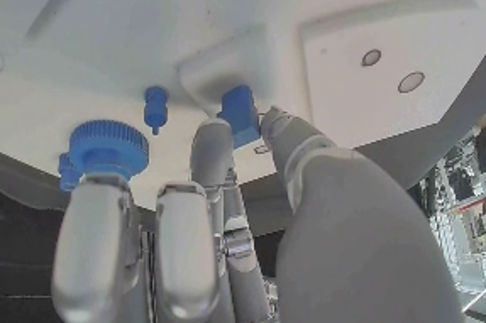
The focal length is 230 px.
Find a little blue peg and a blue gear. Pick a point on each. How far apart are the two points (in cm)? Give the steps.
Little blue peg: at (154, 102), depth ≈ 11.6 cm
Blue gear: at (100, 146), depth ≈ 12.7 cm
Difference across the image ≈ 5.2 cm
Depth difference = 12.7 − 11.6 = 1.1 cm
Distance = √(difference across the image² + depth difference²) = √(5.2² + 1.1²) = 5.3 cm
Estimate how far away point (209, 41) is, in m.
0.101
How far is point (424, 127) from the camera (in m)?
0.235
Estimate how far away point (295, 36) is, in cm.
10.8
